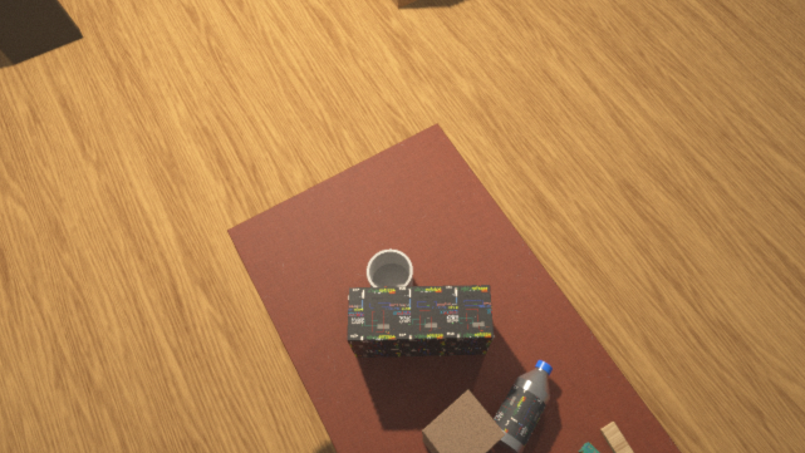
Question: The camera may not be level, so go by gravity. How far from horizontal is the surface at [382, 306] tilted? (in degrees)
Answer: 0

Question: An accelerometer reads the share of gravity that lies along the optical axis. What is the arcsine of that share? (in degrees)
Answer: 66

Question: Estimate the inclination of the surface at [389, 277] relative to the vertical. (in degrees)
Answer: 90

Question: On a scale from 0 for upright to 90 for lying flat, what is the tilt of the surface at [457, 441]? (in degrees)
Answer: 90

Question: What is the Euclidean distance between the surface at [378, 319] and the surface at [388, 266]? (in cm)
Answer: 20.2

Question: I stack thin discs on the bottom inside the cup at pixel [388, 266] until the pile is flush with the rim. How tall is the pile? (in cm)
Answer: 6.3

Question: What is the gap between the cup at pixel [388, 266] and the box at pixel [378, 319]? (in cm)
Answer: 1.3

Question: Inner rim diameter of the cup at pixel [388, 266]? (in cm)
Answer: 7.9

